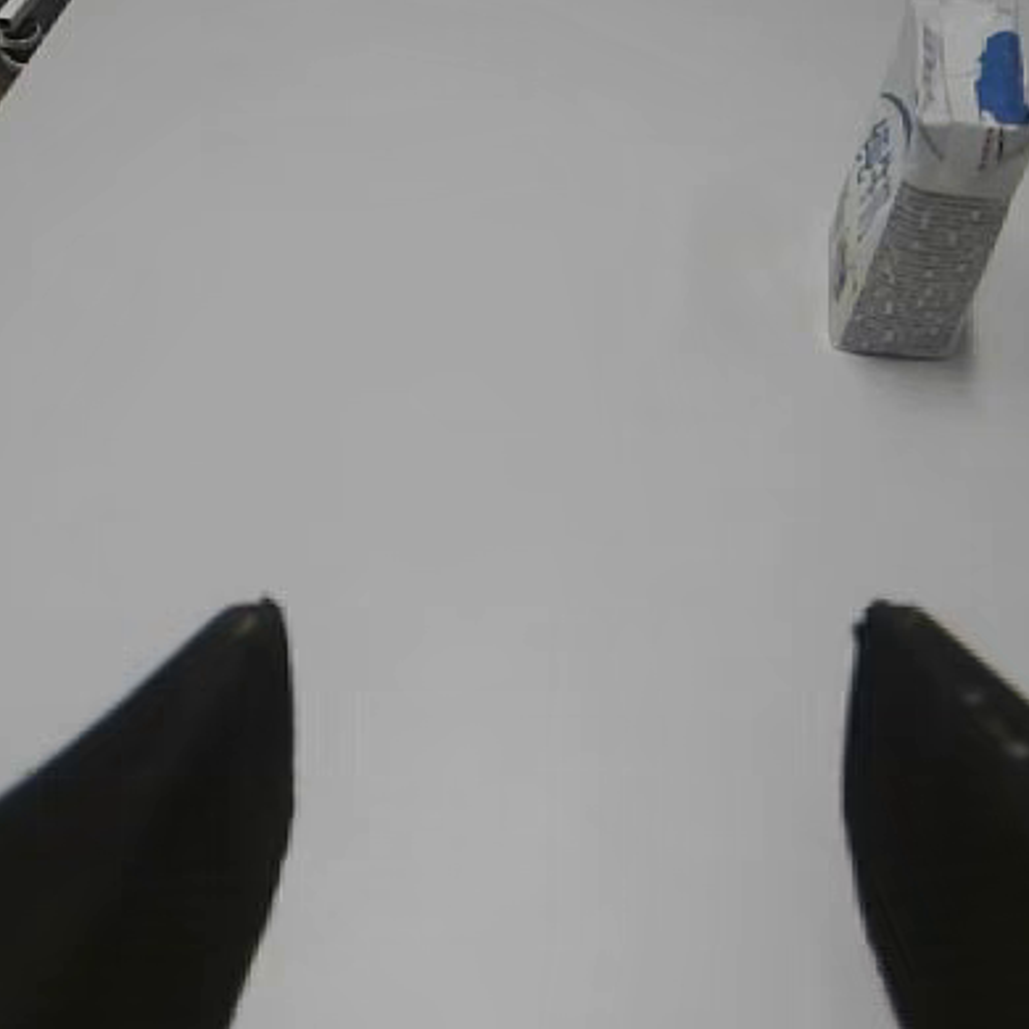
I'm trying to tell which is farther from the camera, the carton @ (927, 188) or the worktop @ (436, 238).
The worktop
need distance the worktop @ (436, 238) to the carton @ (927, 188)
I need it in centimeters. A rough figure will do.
18 centimeters
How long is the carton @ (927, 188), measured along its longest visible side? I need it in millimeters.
118 millimeters
